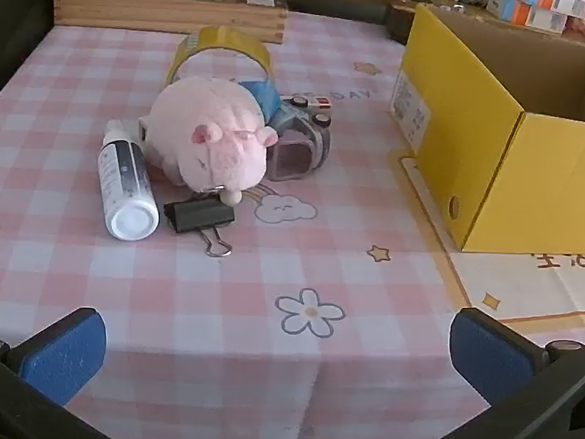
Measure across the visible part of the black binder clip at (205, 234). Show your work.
Physical span ~ 4.0 cm
Opposite edges: (194, 195), (212, 256)
Apparent span = sqrt((212 - 194)**2 + (256 - 195)**2) = 64 px
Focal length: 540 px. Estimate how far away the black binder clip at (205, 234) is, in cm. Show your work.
Depth = focal length * physical span / apparent span = 540 * 4.0 / 64 = 33.8 cm
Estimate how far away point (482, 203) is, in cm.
34.7
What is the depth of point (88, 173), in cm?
38.2
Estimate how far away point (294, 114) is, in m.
0.42
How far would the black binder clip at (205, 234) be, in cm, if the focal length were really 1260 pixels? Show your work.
Depth = focal length * physical span / apparent span = 1260 * 4.0 / 64 = 78.8 cm
